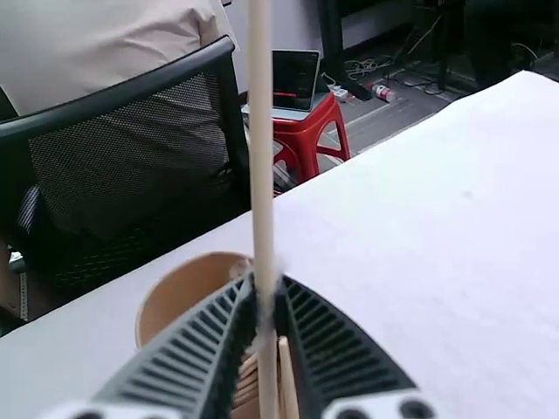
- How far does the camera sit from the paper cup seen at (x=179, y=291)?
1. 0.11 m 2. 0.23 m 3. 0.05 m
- 2
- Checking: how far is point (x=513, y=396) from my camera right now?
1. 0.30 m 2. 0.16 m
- 1
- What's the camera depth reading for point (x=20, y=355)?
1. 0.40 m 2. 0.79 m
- 1
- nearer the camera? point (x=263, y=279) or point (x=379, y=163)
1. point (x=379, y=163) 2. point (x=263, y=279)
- 2
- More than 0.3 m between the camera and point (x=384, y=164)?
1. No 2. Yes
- 2
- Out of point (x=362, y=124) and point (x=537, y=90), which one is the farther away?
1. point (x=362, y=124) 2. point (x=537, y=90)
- 1
